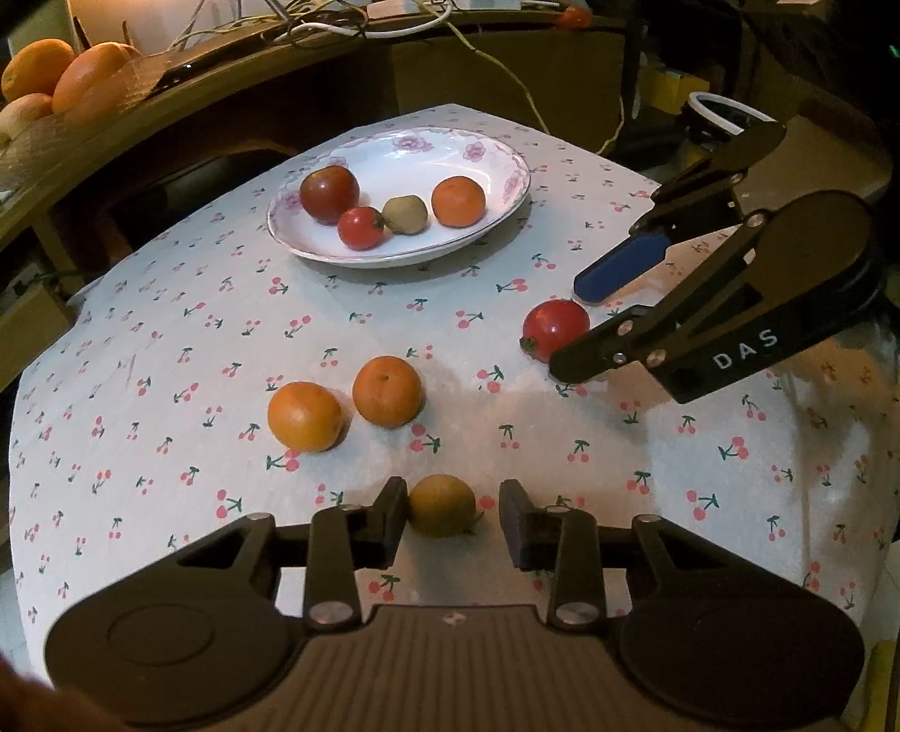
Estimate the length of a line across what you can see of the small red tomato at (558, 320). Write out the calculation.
Actual span: about 3.4 cm
Opposite edges: (522, 349), (579, 305)
Span in the image = sqrt((579 - 522)^2 + (349 - 305)^2) = 72 px
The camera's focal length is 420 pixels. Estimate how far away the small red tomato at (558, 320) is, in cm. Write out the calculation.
Distance = focal length * actual span / span in the image = 420 * 3.4 / 72 = 19.8 cm
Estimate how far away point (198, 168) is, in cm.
34.5
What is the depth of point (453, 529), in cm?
14.8
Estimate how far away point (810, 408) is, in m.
0.171
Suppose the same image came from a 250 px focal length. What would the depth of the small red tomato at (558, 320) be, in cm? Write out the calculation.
Distance = focal length * actual span / span in the image = 250 * 3.4 / 72 = 11.8 cm
